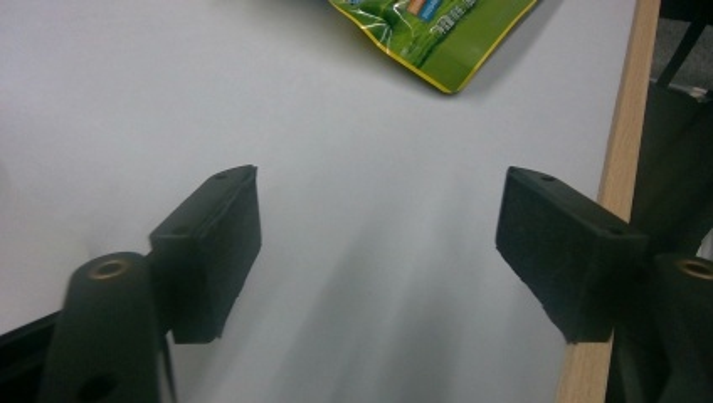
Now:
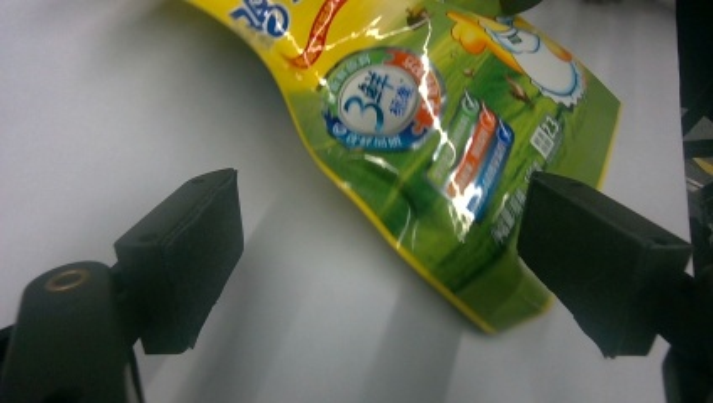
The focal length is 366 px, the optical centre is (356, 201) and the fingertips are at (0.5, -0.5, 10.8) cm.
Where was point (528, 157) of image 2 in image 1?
out of view
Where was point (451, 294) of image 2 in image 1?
[418, 70]
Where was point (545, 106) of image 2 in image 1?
out of view
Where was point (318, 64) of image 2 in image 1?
out of view
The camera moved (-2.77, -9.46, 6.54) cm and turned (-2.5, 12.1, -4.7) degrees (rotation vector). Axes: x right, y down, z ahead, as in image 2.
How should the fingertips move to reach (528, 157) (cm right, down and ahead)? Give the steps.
Same point in image 1: out of view, so can't triangulate
Depth ≈ 11.3 cm
Right of the camera = (x − centre x) × depth ÷ focal length = (528 − 356) × 11.3 ÷ 366 = 5.3 cm
Down from the camera = (y − centre y) × depth ÷ focal length = (157 − 201) × 11.3 ÷ 366 = -1.4 cm
From the fingertips = (right, down, depth) − fingertips = (5.3, -1.4, 11.3) − (0.5, -0.5, 10.8) = (4.8, -0.9, 0.5) cm
Would closing now pinch that exact spot? maybe
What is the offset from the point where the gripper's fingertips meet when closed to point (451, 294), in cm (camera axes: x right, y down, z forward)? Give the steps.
Same point in image 1: (418, 70)
Lens distortion: small
Without the rotation = (418, 70) rotated by (2.5, -12.1, 4.7) degrees = (352, 56)
Disparity in y = 56 − 294 = -238 px
Pixels from centre = 56 − 201 = -145 px
Depth = (focal length × move down − pixels from centre × move ahead) ÷ disparity = (366 × (-9.46) − (-145) × 6.54) ÷ (-238) = (-3462.36 − (-948.3)) ÷ (-238) = -2514.06 ÷ (-238) = 10.6 cm
Right of the camera = (x − centre x) × depth ÷ focal length = (451 − 356) × 10.6 ÷ 366 = 2.8 cm
Down from the camera = (y − centre y) × depth ÷ focal length = (294 − 201) × 10.6 ÷ 366 = 2.7 cm
From the fingertips = (right, down, depth) − fingertips = (2.8, 2.7, 10.6) − (0.5, -0.5, 10.8) = (2.3, 3.2, -0.2) cm
Would closing now pinch that exact spot? no
